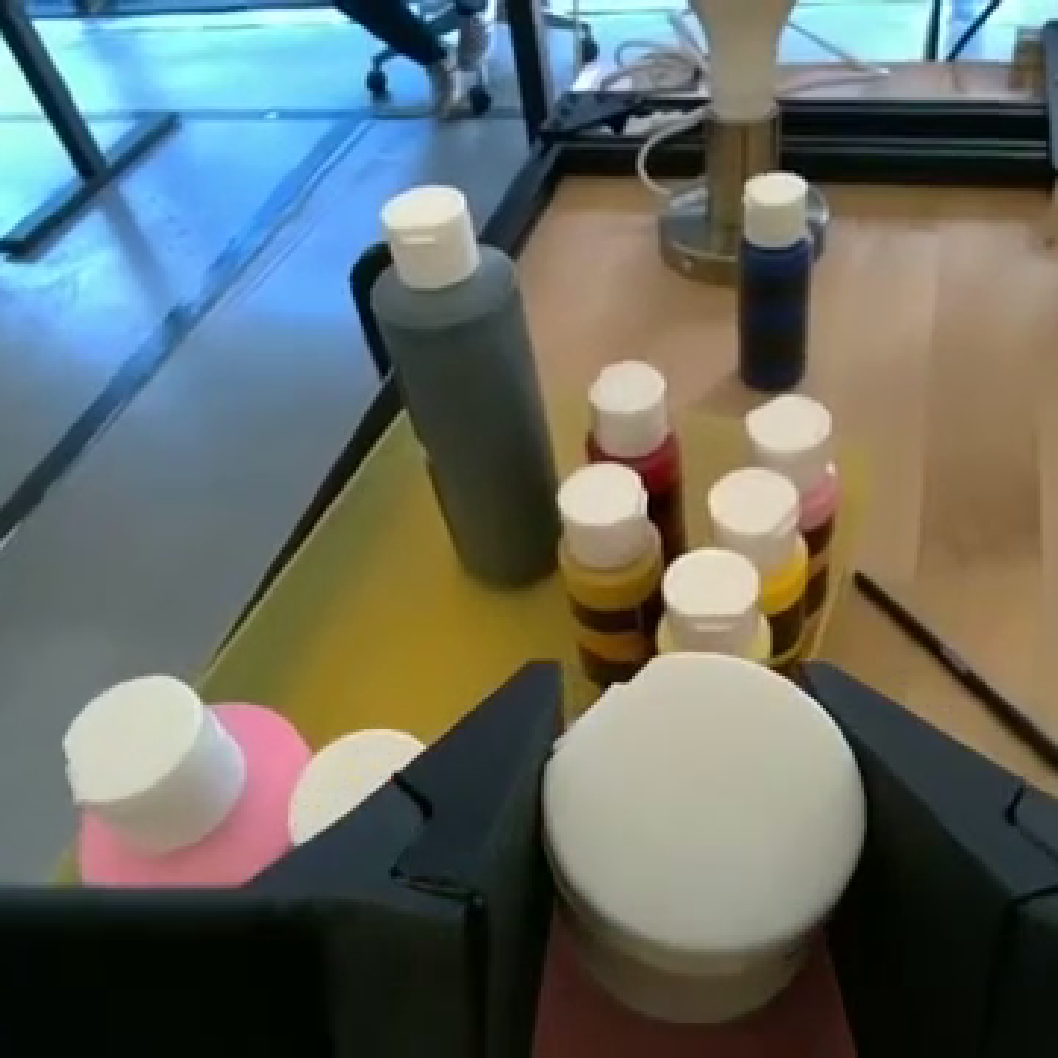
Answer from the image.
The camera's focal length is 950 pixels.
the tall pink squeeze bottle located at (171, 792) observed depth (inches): 6.8
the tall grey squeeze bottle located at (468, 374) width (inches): 1.8
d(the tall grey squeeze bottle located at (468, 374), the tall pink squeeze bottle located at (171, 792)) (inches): 7.1
